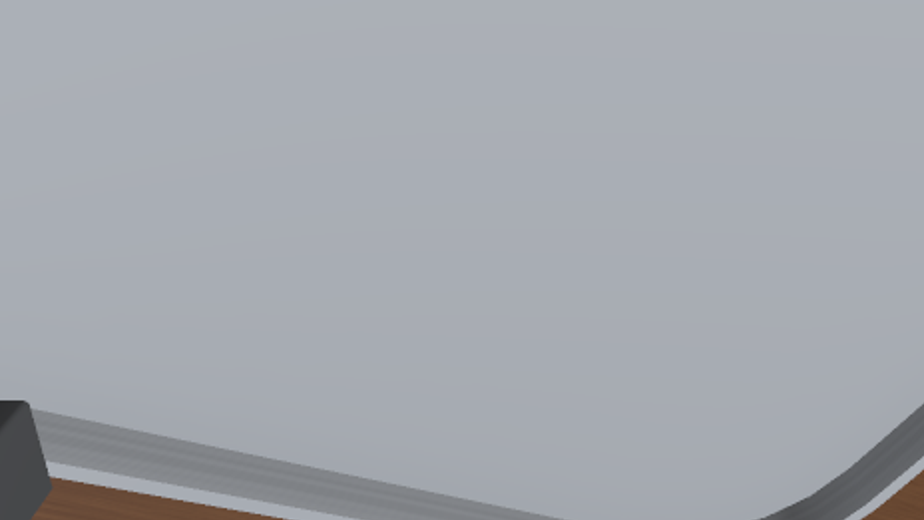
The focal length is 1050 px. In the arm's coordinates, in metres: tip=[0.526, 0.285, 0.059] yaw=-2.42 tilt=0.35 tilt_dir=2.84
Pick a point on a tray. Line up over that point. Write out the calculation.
Tray: pixel (532, 106)
Going straight down, the gripper lands at: (438, 99)
Gap right in the picture ~ 0.014 m
Gap up in the picture ~ -0.003 m
Picture right, in the arm's axes = (cos(yaw), sin(yaw)) = (cos(-2.42), sin(-2.42)) = (-0.751, -0.661)
Picture up, in the arm's axes = (-sin(yaw), cos(yaw)) = (0.661, -0.751)
Move = gap right * picture right + gap up * picture up = 0.014 * (-0.751, -0.661) + (-0.003) * (0.661, -0.751) = (-0.012, -0.007) m
Goal = tip + move = (0.526, 0.285) + (-0.012, -0.007) = (0.514, 0.278) m
Length of the move = sqrt((-0.012)**2 + (-0.007)**2) = 0.014 m
Lined up to begin with (within 0.02 m)? 0.014 < 0.02, so yes
